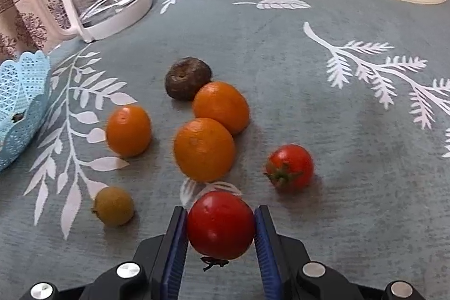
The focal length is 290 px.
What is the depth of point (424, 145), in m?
0.15
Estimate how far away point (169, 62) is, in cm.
31.0
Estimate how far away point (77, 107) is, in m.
0.31
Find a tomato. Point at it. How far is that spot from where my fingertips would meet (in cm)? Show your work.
Where the fingertips would meet: at (223, 220), depth ~ 12.9 cm
Tomato: at (221, 224), depth ~ 10.6 cm
Forward = object depth - fingertip depth = 10.6 - 12.9 = -2.3 cm
Right of the fingertips ~ -0.1 cm
Down from the fingertips ~ -0.5 cm
Straight-line distance = sqrt(forward**2 + right**2 + down**2) = sqrt((-2.3)**2 + (-0.1)**2 + (-0.5)**2) = 2.4 cm
